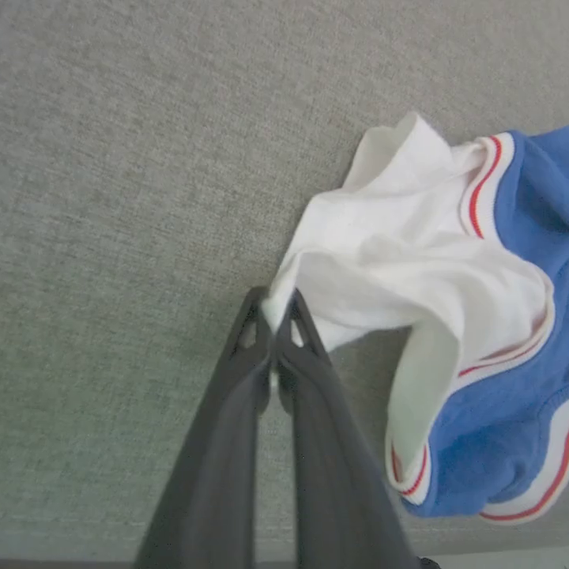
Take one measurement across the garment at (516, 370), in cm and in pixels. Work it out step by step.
True size: about 15.9 cm
Endpoints: (514, 131), (518, 522)
Size in the image = sqrt((518 - 514)^2 + (522 - 131)^2) = 391 px
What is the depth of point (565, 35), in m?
0.223
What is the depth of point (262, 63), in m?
0.126
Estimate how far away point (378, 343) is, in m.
0.144
